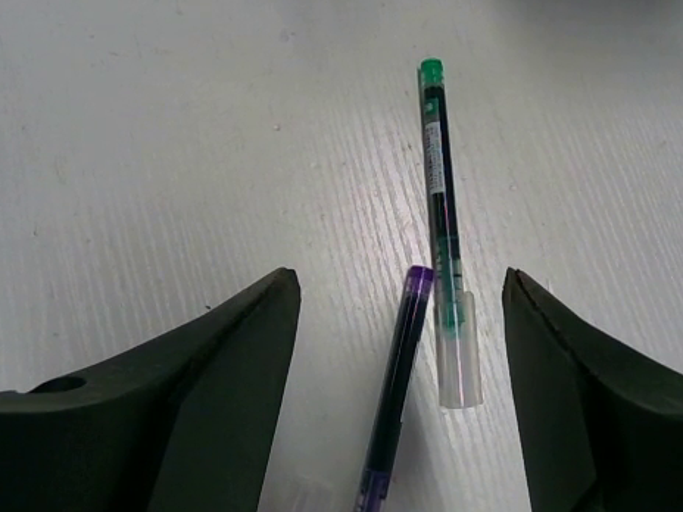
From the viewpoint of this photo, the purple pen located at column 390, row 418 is 21.3 centimetres away.
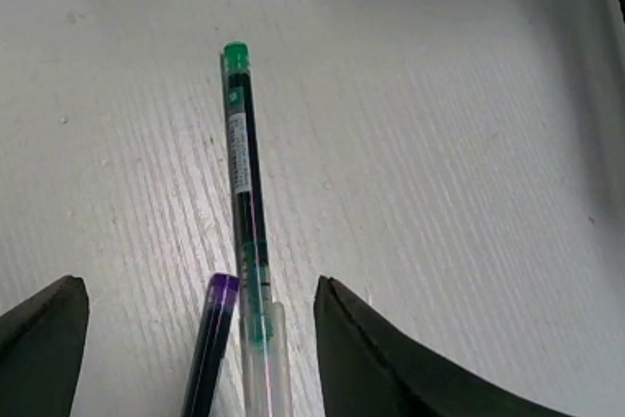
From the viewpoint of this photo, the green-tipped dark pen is 23.0 centimetres away.
